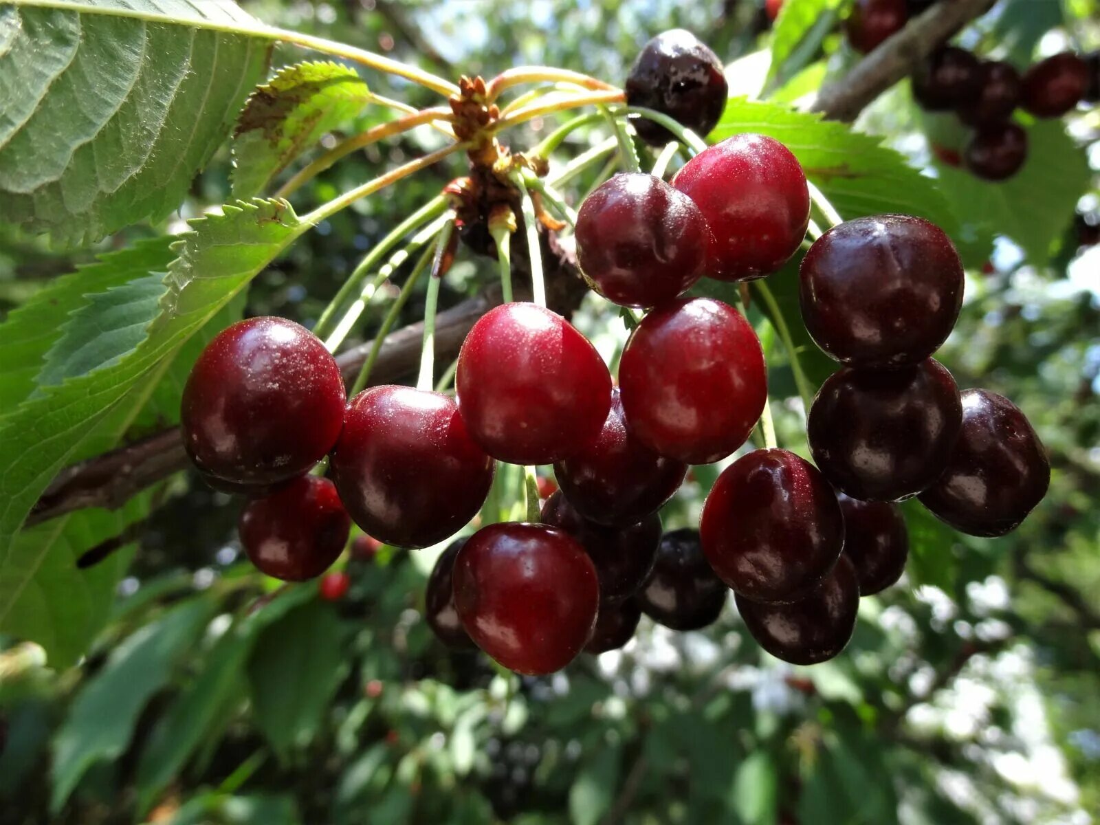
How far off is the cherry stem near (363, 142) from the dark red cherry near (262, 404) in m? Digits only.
0.057
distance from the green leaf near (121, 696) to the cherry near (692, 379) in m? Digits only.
0.267
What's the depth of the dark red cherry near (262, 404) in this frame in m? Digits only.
0.116
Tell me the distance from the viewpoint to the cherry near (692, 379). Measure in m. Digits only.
0.111
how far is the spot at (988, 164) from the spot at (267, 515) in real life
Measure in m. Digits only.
0.232
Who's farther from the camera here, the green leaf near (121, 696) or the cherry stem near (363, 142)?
green leaf
